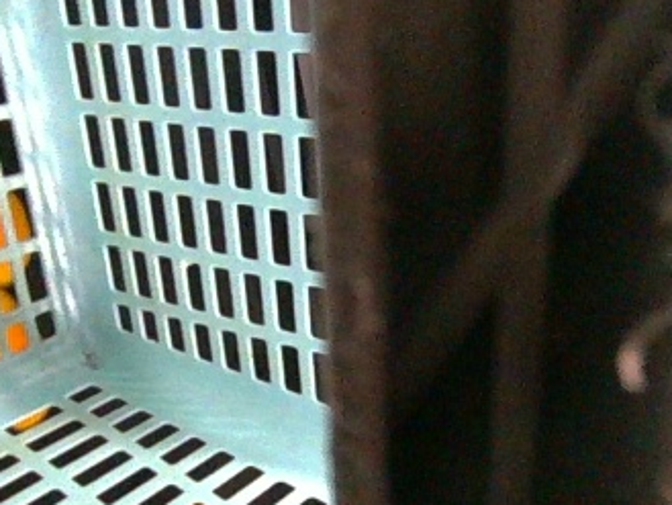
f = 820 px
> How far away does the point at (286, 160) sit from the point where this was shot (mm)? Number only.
290
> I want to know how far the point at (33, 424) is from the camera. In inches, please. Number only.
13.2
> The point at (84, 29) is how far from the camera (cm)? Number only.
31.8
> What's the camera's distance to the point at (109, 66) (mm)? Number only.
349
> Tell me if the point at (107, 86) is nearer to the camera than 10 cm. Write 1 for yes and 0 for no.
0
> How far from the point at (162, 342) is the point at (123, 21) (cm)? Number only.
12.8
